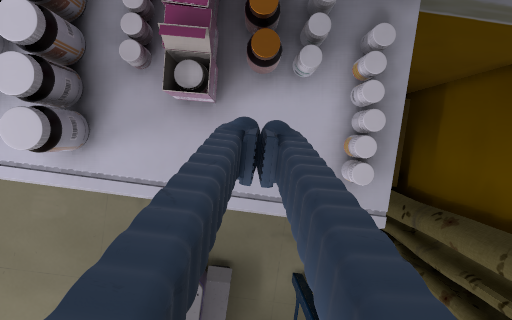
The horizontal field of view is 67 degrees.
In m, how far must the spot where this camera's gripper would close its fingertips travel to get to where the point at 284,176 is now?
0.069

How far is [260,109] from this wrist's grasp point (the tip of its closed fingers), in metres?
0.249

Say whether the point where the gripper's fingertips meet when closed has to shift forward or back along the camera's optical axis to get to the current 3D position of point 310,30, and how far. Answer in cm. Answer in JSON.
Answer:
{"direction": "forward", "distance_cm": 17.1}

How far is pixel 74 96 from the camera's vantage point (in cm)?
51.5

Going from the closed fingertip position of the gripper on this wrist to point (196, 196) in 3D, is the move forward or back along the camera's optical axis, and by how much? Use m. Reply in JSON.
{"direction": "back", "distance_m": 0.156}

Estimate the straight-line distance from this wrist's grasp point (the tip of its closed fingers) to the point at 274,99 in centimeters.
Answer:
25.4

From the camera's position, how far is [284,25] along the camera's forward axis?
1.765 feet

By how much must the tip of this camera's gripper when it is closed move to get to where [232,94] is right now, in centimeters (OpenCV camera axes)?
(-3.5, -8.4, 23.9)

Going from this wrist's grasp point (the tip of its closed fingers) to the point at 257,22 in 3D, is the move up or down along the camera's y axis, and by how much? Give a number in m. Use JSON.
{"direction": "up", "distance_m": 0.163}

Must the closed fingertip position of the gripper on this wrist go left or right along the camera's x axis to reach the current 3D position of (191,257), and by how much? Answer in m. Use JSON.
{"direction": "left", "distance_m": 0.022}

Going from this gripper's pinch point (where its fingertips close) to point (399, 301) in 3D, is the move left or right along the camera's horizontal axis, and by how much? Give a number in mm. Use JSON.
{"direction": "right", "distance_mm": 33}

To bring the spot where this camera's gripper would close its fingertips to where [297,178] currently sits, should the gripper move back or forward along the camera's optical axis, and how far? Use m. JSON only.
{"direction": "back", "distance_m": 0.105}

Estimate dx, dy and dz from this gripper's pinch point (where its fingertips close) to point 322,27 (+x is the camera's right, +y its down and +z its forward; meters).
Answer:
(0.080, -0.155, 0.171)

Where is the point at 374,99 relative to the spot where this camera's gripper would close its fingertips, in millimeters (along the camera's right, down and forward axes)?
(148, -69, 186)

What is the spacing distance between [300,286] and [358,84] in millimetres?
1250

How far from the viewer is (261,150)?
0.296 m

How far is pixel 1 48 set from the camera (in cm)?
51.7

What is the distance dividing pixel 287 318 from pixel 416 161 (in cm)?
90.7

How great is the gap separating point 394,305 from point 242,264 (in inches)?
67.53

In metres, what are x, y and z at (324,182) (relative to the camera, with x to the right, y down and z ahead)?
(0.032, 0.011, 0.183)
